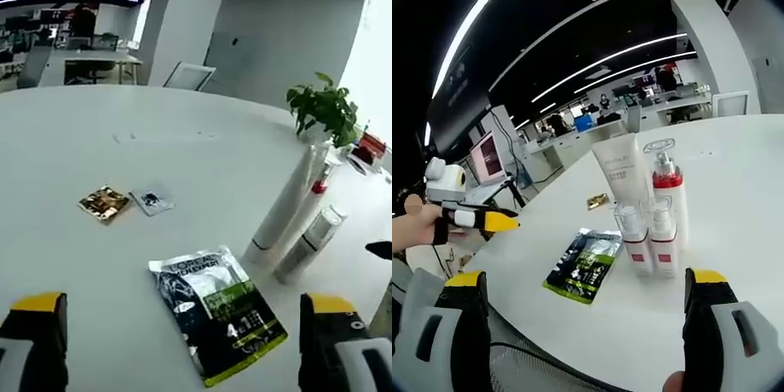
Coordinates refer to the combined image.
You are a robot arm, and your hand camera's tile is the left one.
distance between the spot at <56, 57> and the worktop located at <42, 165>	2.23 meters
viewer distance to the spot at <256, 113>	1.10 meters
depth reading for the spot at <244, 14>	2.57 meters
